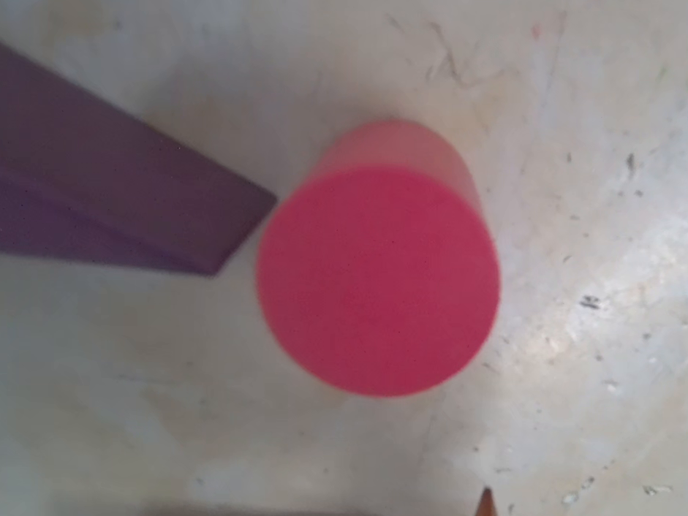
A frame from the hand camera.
sensor-to-point <588, 457> distance (mm) ... 101
camera-to-point <91, 6> distance (mm) ... 82
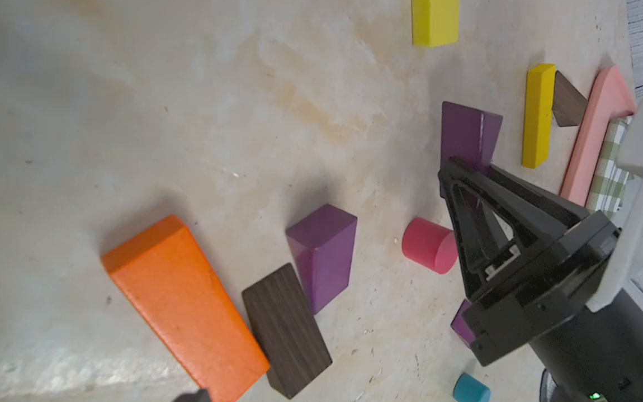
sensor-to-point <539, 269> distance (mm) ... 168
camera-to-point <201, 363> distance (mm) ... 174
